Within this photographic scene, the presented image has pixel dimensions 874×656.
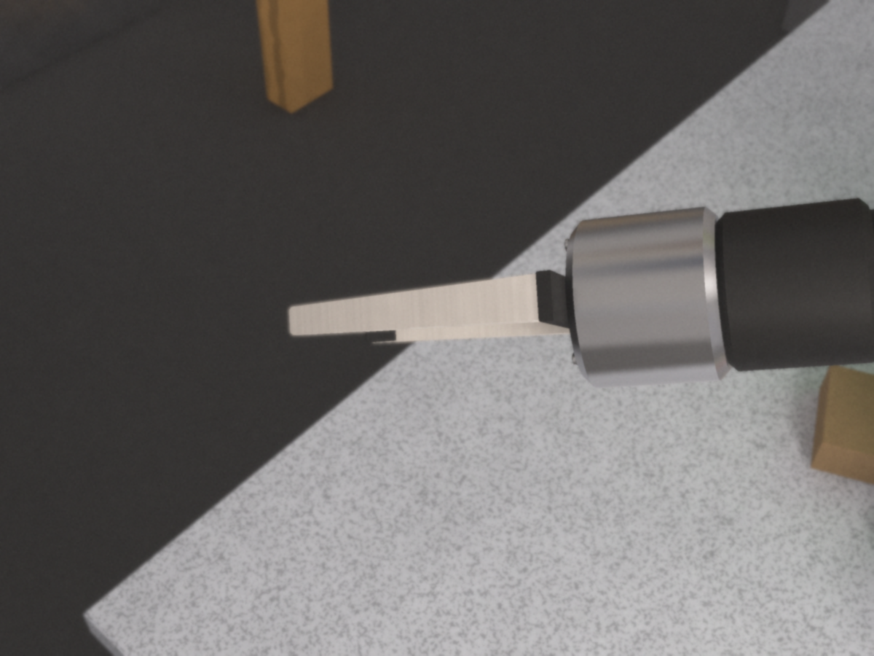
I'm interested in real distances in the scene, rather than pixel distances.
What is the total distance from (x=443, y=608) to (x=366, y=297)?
385mm

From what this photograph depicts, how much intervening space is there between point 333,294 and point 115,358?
1.246 ft

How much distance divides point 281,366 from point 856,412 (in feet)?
3.751

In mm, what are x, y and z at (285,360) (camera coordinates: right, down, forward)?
(-249, 53, 1828)

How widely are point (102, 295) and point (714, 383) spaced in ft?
4.297

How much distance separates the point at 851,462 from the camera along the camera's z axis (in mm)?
811

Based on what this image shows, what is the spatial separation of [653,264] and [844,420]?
488 millimetres

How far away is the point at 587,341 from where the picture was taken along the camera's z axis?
1.331 ft

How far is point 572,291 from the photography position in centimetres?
40.5

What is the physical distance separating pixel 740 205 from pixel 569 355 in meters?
0.253

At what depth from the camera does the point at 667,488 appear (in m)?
0.816

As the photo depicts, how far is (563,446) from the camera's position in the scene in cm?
83.9

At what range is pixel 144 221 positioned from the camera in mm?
2046

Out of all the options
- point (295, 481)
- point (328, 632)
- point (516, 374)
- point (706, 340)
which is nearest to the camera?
point (706, 340)

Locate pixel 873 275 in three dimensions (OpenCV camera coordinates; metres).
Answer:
(0.147, -0.018, 0.375)

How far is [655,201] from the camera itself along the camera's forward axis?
1.029m

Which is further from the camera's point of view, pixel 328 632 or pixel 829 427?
pixel 829 427

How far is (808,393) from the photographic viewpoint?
879 mm

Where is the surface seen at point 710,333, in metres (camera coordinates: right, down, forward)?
(0.096, 0.002, 0.392)

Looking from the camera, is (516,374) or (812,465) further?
(516,374)

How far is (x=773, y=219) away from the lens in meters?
0.395

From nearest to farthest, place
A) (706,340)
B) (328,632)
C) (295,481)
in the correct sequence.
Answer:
(706,340) < (328,632) < (295,481)
